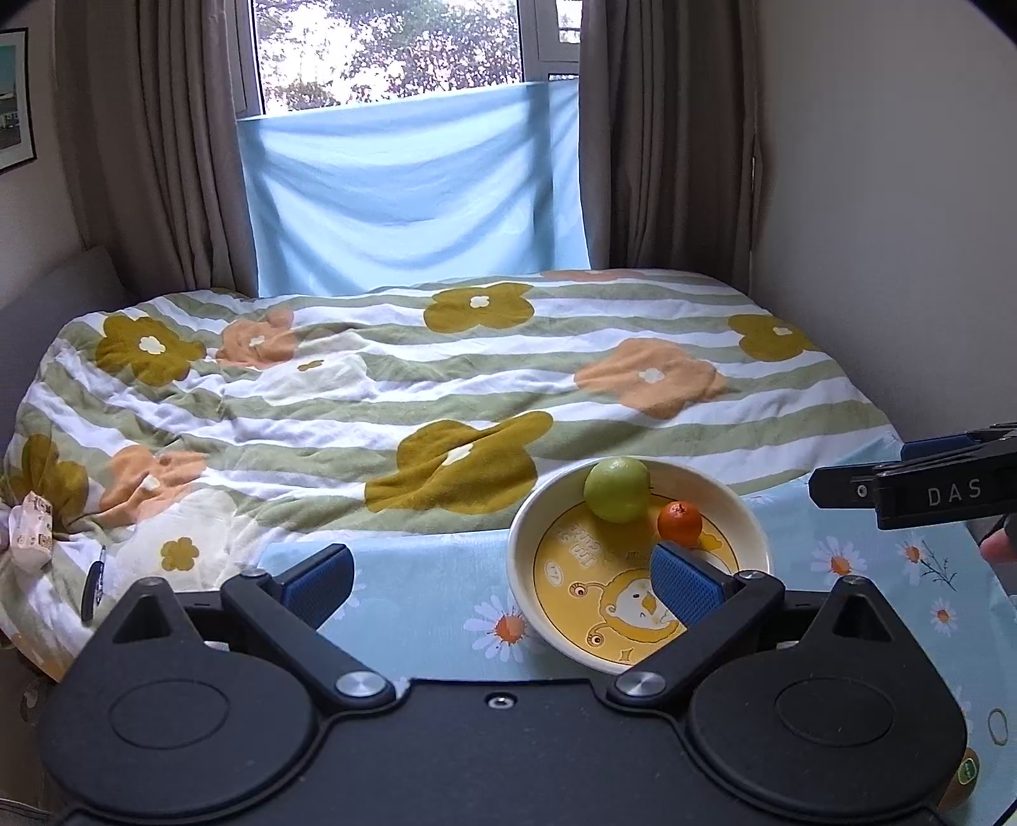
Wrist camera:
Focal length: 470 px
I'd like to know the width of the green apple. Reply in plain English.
Close to 53 millimeters.

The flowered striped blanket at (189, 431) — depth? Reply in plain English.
About 853 millimeters from the camera.

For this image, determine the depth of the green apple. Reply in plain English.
The green apple sits about 363 millimeters away.

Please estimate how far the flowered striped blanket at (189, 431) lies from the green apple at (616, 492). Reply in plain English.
I get 903 millimeters.

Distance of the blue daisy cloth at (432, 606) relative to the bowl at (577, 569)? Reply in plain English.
It comes to 115 millimeters.

